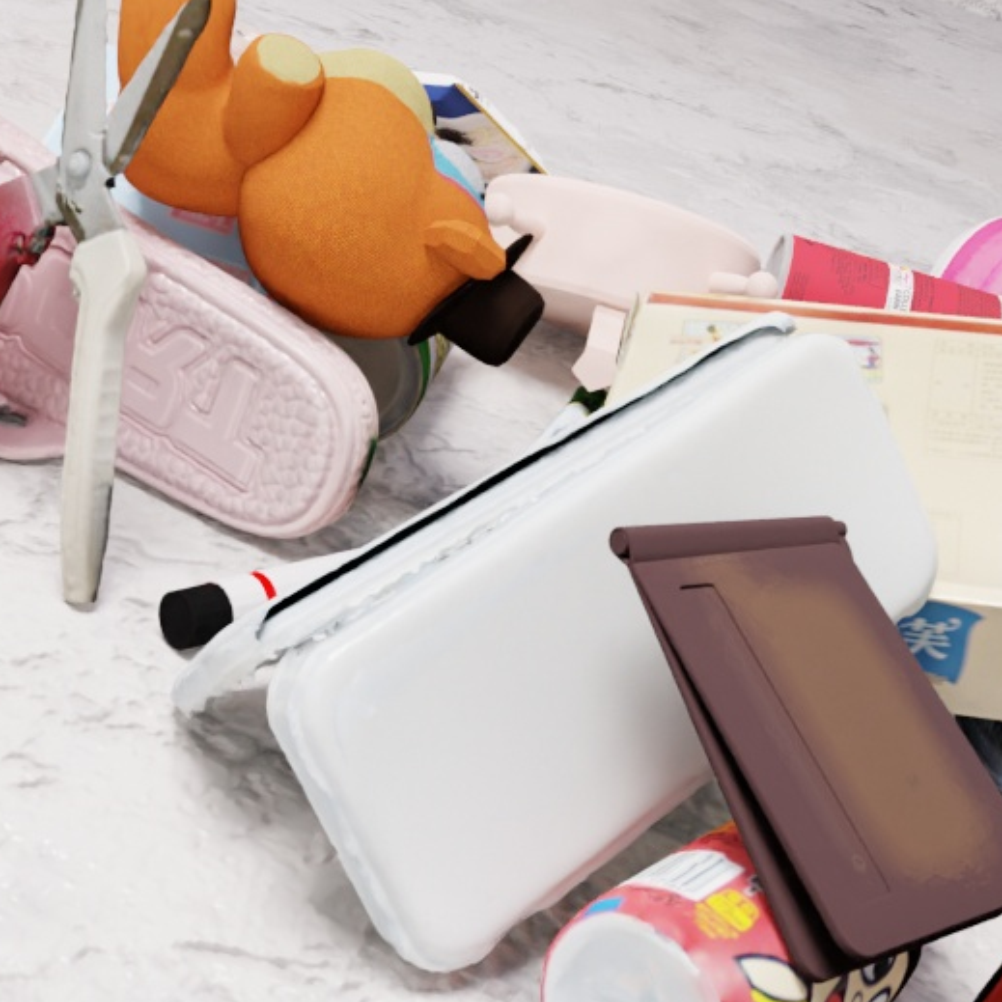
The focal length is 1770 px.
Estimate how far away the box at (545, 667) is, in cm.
49.9
